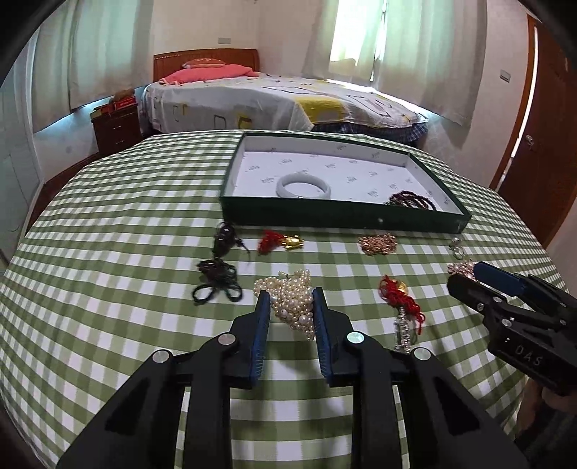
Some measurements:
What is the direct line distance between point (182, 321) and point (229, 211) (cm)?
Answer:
about 11.3 cm
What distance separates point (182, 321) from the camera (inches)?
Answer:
about 5.6 in
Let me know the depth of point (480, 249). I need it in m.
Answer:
about 0.244 m
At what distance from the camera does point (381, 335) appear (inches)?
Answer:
about 5.9 in
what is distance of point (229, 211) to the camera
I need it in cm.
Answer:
about 20.9 cm
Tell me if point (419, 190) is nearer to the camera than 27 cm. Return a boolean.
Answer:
false
